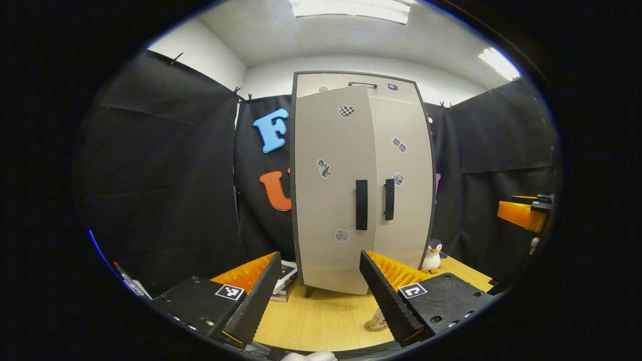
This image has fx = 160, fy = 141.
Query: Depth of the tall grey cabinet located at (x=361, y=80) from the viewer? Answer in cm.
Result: 50.2 cm.
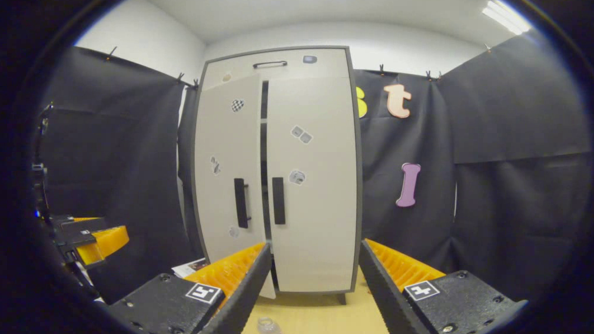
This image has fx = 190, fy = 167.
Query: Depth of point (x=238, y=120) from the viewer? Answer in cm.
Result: 43.7 cm.
